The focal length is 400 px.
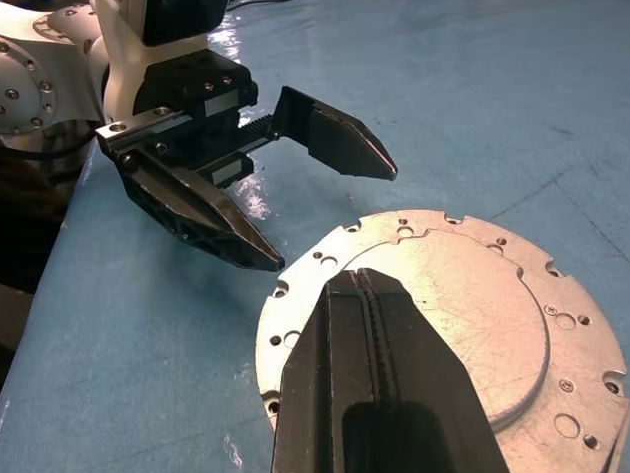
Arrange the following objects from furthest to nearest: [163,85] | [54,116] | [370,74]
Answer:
[370,74]
[54,116]
[163,85]

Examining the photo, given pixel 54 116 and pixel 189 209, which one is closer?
pixel 189 209

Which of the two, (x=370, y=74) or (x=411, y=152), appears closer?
(x=411, y=152)

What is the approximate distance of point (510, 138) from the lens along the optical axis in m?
0.235

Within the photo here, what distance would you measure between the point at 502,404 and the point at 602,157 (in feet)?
0.598

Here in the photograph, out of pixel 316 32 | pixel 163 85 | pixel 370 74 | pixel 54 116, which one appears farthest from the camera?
pixel 316 32

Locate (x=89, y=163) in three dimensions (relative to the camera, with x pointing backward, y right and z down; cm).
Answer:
(-27.3, -15.7, -5.1)

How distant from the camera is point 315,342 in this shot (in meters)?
0.071

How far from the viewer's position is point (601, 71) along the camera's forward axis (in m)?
0.281

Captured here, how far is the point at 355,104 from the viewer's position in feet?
0.957

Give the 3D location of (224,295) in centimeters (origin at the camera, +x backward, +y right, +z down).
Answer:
(-17.5, -4.0, 2.6)

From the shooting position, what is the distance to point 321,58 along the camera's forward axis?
36.6 centimetres

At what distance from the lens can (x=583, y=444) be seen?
9.1cm

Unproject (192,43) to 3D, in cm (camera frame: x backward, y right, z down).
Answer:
(-17.5, -5.5, -8.6)

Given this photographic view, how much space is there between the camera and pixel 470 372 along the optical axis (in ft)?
0.319

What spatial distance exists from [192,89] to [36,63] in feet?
0.288

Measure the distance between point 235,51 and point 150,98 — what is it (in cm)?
28.0

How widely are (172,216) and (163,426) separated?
0.242ft

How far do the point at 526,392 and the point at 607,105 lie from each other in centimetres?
23.6

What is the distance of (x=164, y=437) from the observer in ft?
0.439

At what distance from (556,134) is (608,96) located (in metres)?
0.061

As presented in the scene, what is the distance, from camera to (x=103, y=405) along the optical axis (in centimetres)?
14.3

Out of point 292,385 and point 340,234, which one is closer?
point 292,385
